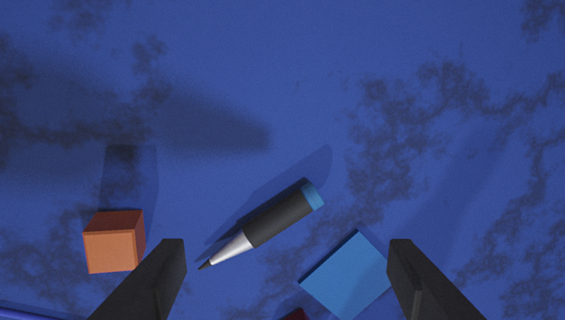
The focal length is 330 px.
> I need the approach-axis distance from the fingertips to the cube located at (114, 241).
6.2 centimeters
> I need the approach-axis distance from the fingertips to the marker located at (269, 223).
9.0 centimeters
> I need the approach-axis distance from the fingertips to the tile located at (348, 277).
11.4 centimeters
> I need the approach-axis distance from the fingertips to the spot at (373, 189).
12.3 centimeters
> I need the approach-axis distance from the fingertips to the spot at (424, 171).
13.2 centimeters
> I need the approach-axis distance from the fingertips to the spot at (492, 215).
14.5 centimeters
